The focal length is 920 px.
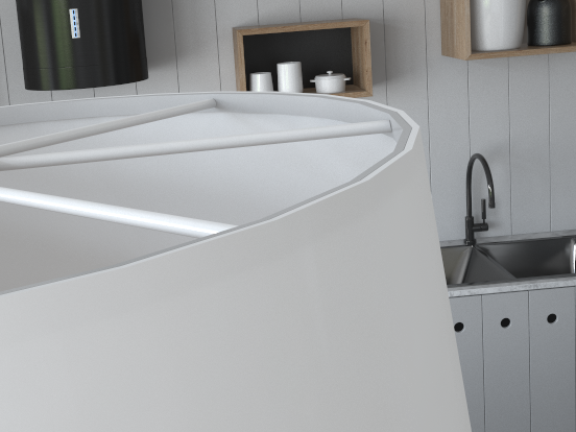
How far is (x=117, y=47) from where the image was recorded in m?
2.88

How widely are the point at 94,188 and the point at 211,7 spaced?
2.81 metres

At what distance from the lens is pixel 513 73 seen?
11.3 feet

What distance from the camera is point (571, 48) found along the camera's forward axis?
3159mm

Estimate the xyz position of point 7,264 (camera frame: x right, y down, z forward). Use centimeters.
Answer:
(-17, 3, 56)

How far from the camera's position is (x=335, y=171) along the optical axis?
0.44 metres

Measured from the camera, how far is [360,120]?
400mm

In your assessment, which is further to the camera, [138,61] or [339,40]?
[339,40]

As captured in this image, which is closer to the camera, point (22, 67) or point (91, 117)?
point (91, 117)

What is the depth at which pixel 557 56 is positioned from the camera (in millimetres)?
3453

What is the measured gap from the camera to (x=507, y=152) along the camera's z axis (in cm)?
352

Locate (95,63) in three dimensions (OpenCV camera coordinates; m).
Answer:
(-0.61, -0.48, 2.86)

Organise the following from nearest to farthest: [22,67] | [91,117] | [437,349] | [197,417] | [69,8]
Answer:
[197,417] → [437,349] → [91,117] → [69,8] → [22,67]

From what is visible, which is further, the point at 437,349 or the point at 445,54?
the point at 445,54

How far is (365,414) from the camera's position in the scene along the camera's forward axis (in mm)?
239

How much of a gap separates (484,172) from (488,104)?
0.26 metres

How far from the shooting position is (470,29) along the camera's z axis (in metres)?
3.10

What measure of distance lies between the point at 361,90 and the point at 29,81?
1121 mm

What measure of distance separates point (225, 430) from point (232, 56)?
317cm

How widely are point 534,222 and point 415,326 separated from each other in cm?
345

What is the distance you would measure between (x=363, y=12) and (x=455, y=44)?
356mm

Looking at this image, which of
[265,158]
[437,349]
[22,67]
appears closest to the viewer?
[437,349]

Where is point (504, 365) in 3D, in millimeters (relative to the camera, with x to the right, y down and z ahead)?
(703, 483, 3085)
